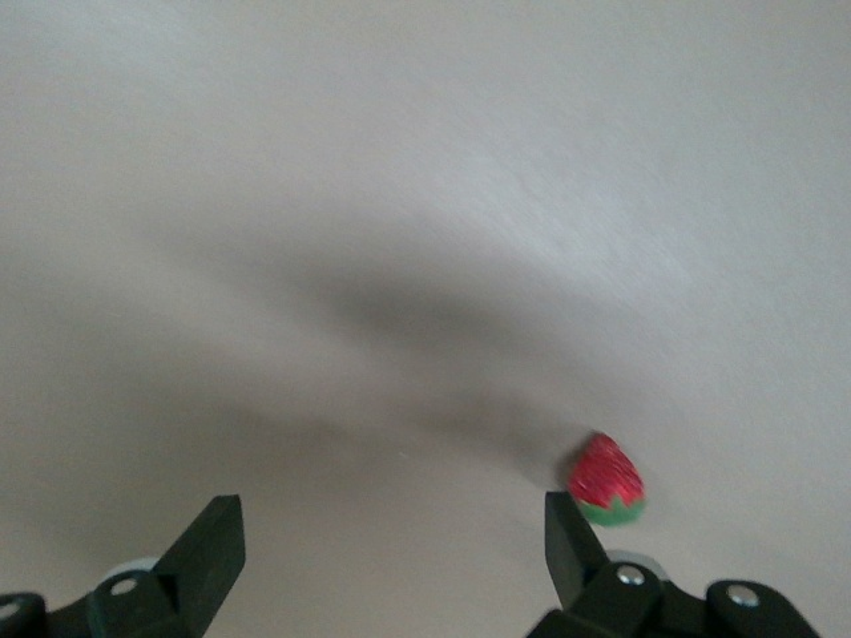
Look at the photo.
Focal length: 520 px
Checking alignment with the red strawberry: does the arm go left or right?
Right
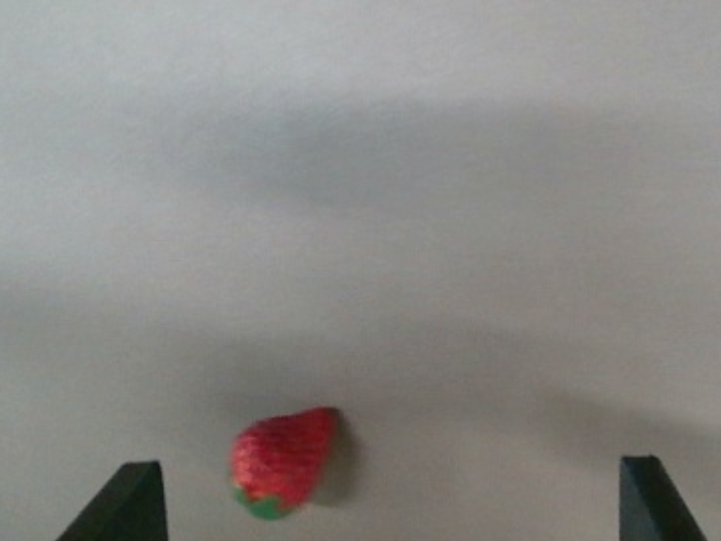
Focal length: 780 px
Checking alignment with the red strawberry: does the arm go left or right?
Left
